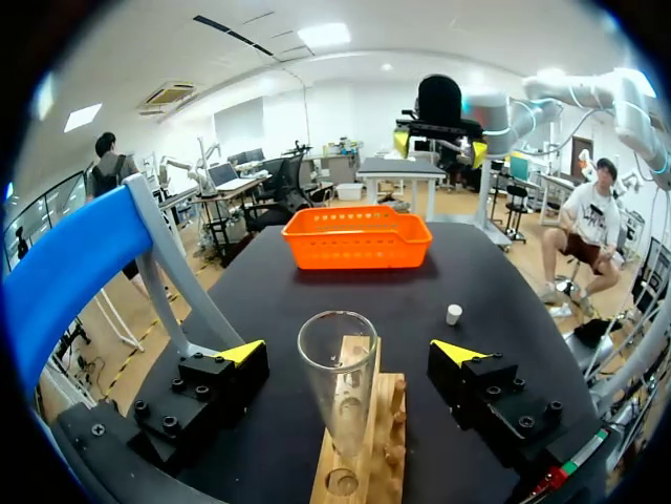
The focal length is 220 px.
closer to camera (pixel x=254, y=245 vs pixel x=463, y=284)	pixel x=463, y=284
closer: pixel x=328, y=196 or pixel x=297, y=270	pixel x=297, y=270
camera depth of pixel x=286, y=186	177.3 cm
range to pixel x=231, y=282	44.1 cm
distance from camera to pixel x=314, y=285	42.0 cm
